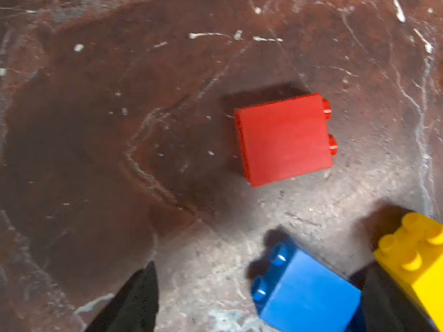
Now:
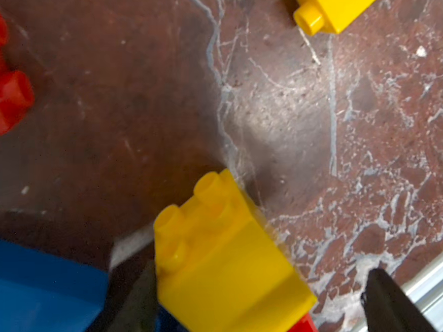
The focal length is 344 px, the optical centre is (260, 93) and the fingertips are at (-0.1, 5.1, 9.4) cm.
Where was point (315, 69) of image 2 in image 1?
out of view
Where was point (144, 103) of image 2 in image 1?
[379, 161]
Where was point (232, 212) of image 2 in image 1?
out of view
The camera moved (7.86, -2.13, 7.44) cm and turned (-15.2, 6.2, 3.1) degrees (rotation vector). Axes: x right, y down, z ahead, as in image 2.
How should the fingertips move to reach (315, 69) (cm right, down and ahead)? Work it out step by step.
Same point in image 1: out of view, so can't triangulate
Depth ≈ 12.6 cm
Right of the camera = (x - centre x) * depth / focal length = (315 - 260) * 12.6 / 344 = 2.0 cm
Down from the camera = (y - centre y) * depth / focal length = (69 - 93) * 12.6 / 344 = -0.9 cm
From the fingertips = (right, down, depth) - fingertips = (2.0, -0.9, 12.6) - (-0.1, 5.1, 9.4) = (2.1, -6.0, 3.2) cm
Would closing now pinch that exact spot? no
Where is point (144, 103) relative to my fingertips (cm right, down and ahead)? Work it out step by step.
Same point in image 1: (379, 161)
Lens distortion: small
Corrected for the turn = (379, 161) rotated by (15.2, -6.2, -3.1) degrees = (338, 63)
Disparity in x = 338 - 144 = 194 px
Pixels from centre = 338 - 260 = 78 px
Depth = (focal length * move right - pixels from centre * move ahead) / disparity = (344 * 7.86 - 78 * 7.44) / 194 = (2703.84 - 580.32) / 194 = 2123.52 / 194 = 10.9 cm
Right of the camera = (x - centre x) * depth / focal length = (144 - 260) * 10.9 / 344 = -3.7 cm
Down from the camera = (y - centre y) * depth / focal length = (103 - 93) * 10.9 / 344 = 0.3 cm
From the fingertips = (right, down, depth) - fingertips = (-3.7, 0.3, 10.9) - (-0.1, 5.1, 9.4) = (-3.6, -4.8, 1.5) cm
Would closing now pinch that exact spot? no
